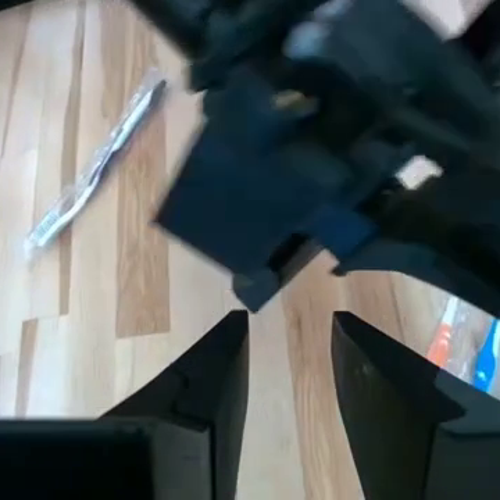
Tell me whether the toothbrush at x=486, y=361 is above or below the gripper axis in the wrist view, and how far.
A. down by 104 mm
B. up by 104 mm
-> A
How much do the fingers need to go left or right to get in line with the toothbrush at x=486, y=361?
A. left by 135 mm
B. right by 135 mm
-> B
how far forward must the claw go to be level with the toothbrush at x=486, y=361
A. 138 mm
B. 72 mm
C. 264 mm
-> A
